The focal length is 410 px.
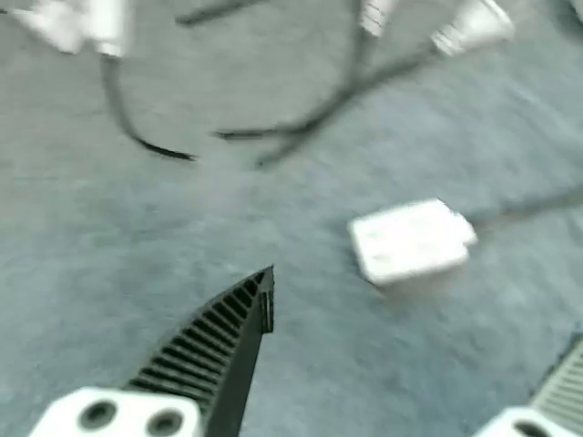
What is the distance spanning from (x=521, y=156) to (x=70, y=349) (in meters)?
0.28

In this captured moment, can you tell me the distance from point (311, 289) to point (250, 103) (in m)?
0.13

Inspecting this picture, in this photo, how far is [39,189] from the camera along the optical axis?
30.3 cm

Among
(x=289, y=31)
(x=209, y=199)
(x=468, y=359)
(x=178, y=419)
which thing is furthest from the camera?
(x=289, y=31)

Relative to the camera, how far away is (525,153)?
8.58 inches

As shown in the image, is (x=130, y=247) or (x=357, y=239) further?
(x=130, y=247)

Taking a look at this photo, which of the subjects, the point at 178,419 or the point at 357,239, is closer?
the point at 178,419

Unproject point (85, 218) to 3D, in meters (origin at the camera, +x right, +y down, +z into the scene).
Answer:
(-0.141, -0.001, 0.284)

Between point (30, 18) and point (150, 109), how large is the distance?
154 millimetres

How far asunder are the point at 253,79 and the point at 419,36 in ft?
0.36

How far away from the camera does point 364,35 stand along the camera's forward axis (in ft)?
0.88

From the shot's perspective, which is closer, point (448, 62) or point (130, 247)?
point (448, 62)

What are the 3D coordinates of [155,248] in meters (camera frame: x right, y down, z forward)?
(-0.086, 0.018, 0.262)

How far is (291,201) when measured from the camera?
0.25m

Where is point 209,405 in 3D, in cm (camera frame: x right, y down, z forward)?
(-1.6, 3.6, 8.0)

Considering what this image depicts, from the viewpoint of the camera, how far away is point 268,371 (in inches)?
8.60

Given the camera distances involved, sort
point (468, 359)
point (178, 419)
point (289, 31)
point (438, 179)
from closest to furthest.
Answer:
point (178, 419)
point (468, 359)
point (438, 179)
point (289, 31)

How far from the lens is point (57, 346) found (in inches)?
10.19

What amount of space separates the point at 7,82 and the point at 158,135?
0.563 feet

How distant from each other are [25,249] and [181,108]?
5.80 inches

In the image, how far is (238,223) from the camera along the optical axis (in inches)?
9.86

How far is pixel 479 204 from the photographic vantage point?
21.6 cm

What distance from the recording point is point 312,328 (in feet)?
0.72
